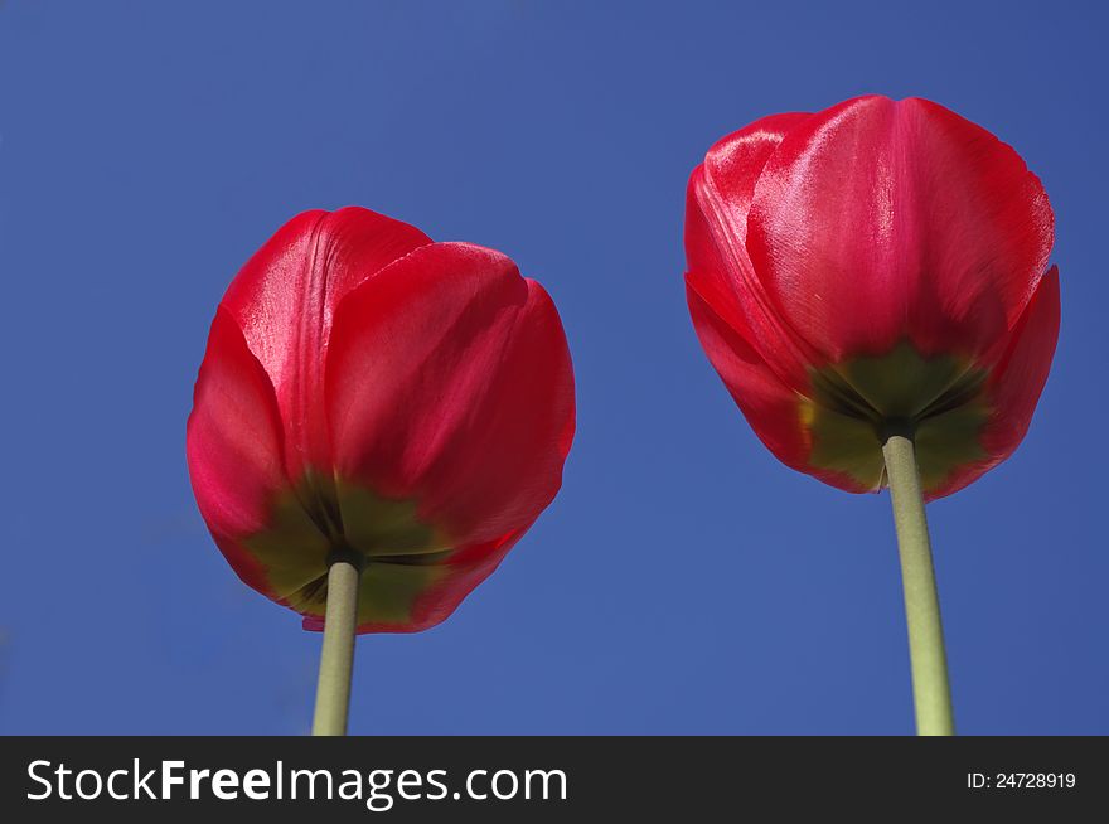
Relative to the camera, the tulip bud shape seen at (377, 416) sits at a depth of 33.7 cm.
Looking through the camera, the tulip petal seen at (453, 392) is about 33.9 cm away.
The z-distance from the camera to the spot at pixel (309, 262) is 35.8 cm.
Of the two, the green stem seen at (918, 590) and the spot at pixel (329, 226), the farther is the spot at pixel (329, 226).
